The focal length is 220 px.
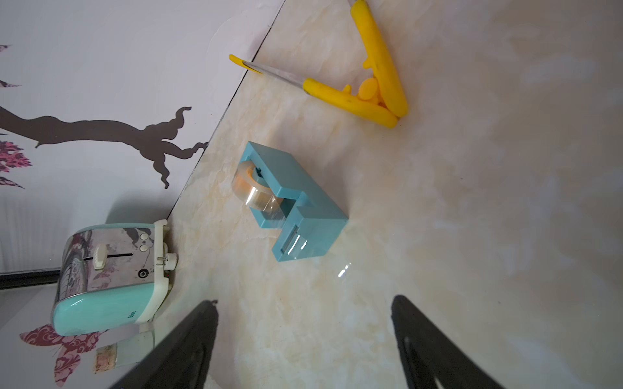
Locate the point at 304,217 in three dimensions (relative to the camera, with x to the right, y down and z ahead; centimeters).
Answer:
(0.0, 2.0, 16.4)

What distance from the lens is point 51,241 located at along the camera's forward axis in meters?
0.603

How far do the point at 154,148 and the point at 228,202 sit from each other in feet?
0.836

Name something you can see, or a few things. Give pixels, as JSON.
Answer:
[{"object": "dispenser", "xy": [296, 205]}]

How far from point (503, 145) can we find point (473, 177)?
0.022 metres

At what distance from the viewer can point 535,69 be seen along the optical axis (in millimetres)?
122

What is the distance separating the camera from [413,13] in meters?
0.176

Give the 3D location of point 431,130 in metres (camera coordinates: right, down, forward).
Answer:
(0.091, -0.039, 0.157)

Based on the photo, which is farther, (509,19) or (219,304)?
(219,304)

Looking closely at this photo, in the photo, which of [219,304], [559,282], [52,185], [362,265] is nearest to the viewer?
[559,282]

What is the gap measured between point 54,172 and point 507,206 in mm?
724

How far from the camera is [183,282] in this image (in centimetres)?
48.8

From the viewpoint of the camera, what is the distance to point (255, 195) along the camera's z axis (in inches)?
7.67

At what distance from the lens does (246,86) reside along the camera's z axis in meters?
0.379

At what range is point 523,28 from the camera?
0.127 m

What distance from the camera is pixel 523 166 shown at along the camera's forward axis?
0.394 ft

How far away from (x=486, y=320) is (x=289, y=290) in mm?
173

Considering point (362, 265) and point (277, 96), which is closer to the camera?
point (362, 265)
